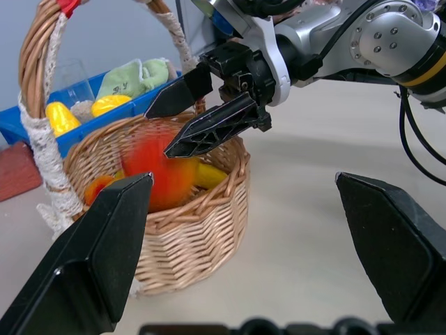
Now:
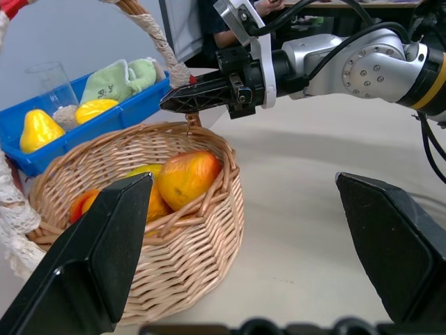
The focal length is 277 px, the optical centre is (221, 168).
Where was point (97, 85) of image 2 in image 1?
[113, 82]
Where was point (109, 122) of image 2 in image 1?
[122, 116]
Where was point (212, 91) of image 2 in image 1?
moved
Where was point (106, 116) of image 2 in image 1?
[119, 111]
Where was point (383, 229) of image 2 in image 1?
on the gripper
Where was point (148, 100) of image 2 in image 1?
hidden
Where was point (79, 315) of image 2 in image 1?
on the gripper
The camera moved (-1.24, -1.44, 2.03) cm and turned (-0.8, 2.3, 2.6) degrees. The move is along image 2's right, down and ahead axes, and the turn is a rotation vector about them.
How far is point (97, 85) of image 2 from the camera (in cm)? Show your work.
Same point in image 1: (113, 82)
Lens distortion: small
Without the rotation = (113, 82) rotated by (0.8, -2.3, -2.6) degrees = (95, 82)
Parallax in y = 82 − 85 = -3 px, too small to triangulate
Depth by eye ≈ 61.9 cm
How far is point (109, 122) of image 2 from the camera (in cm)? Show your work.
Same point in image 1: (122, 116)
Lens distortion: small
Without the rotation = (122, 116) rotated by (0.8, -2.3, -2.6) degrees = (107, 116)
Parallax in y = 116 − 122 = -6 px, too small to triangulate
Depth by eye ≈ 50.9 cm
